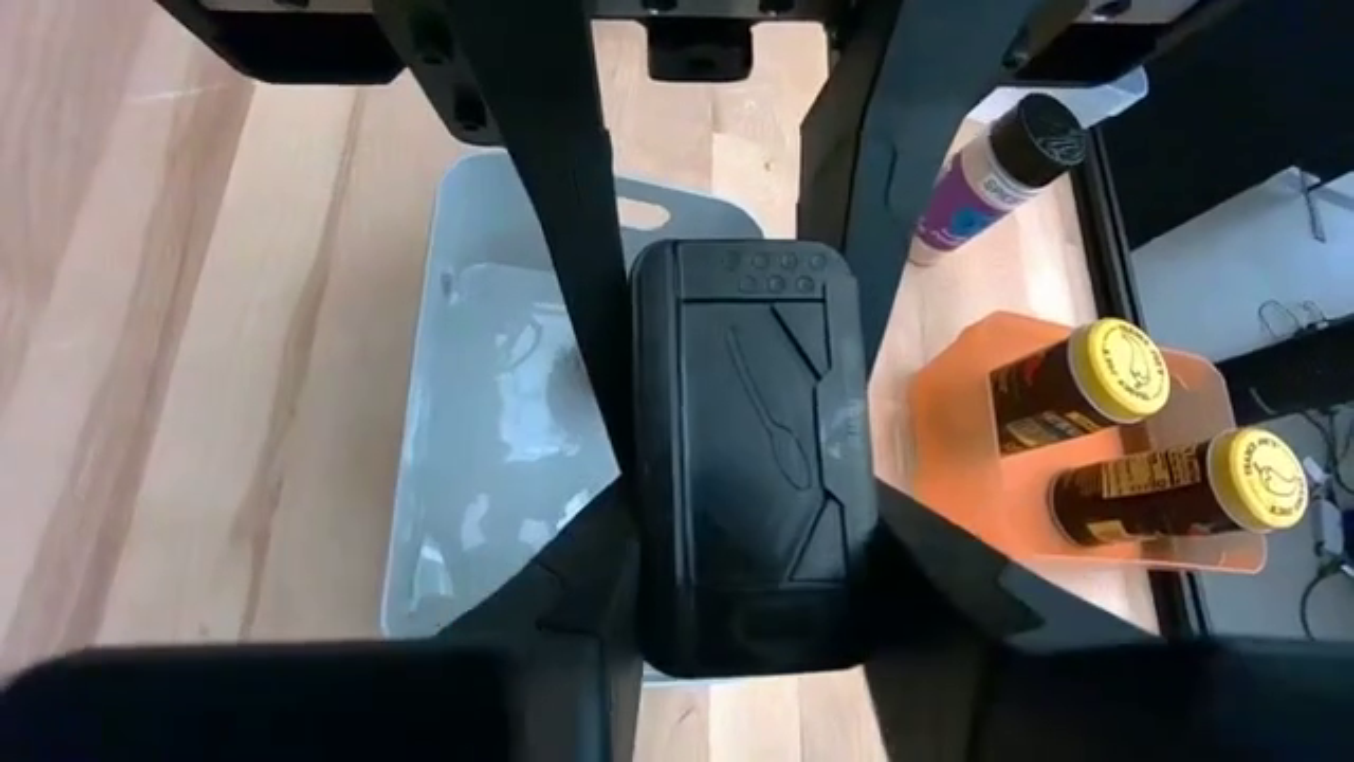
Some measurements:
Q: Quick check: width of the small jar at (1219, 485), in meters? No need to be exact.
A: 0.04m
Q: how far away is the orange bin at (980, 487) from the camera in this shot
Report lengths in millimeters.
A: 332mm
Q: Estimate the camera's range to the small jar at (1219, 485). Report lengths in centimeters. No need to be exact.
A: 32cm
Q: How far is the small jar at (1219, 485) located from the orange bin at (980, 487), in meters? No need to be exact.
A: 0.11m
